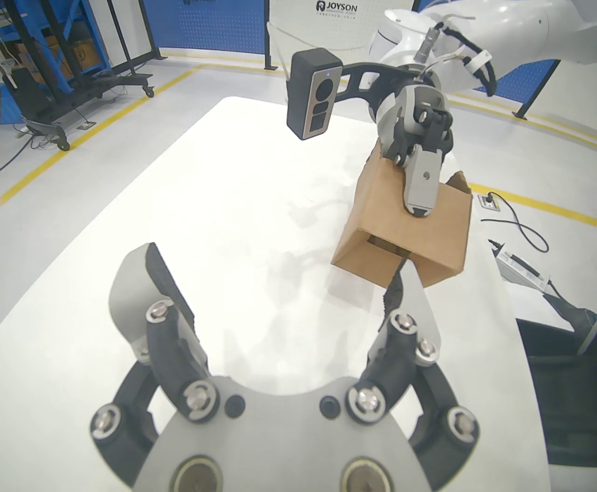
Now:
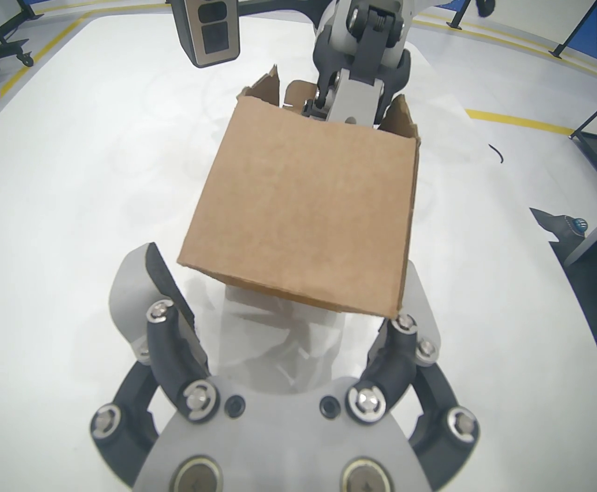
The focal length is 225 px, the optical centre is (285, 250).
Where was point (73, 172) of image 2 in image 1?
[211, 197]
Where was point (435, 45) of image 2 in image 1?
[495, 132]
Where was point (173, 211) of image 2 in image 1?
[261, 230]
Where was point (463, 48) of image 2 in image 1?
[524, 138]
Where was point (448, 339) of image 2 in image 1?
hidden
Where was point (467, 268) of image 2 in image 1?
[432, 303]
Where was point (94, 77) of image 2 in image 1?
[226, 141]
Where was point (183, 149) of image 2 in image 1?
[272, 197]
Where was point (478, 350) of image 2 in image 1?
hidden
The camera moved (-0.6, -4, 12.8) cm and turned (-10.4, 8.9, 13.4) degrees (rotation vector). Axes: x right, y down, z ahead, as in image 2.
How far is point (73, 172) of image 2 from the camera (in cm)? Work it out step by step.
Match in image 1: (211, 197)
Lens distortion: too large to triangulate
Depth ≈ 18.7 cm
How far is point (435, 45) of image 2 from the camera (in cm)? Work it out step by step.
Match in image 1: (495, 132)
Lens distortion: too large to triangulate
Depth ≈ 184.5 cm
